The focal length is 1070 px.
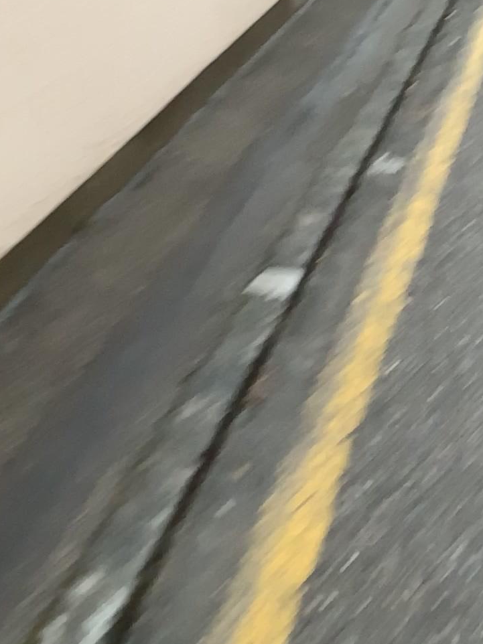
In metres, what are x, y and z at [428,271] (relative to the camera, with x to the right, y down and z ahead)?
(0.48, -0.13, 2.71)

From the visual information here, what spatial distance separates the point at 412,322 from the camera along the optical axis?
2.52 metres

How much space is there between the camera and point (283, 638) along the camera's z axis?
1.76 m

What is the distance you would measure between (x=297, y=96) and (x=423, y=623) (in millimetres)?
2606

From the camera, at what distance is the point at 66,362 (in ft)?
8.31

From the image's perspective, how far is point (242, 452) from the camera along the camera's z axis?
2.22 meters

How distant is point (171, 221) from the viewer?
314 centimetres

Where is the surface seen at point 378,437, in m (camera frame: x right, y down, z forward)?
(0.27, 0.23, 2.16)

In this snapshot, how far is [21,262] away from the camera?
9.56ft

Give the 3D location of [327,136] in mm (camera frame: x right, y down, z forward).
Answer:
(292, -629, 3592)

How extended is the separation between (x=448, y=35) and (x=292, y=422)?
8.77ft

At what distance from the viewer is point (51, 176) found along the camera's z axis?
3.03 metres

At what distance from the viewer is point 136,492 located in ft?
6.84

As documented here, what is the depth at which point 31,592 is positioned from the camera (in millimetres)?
1895
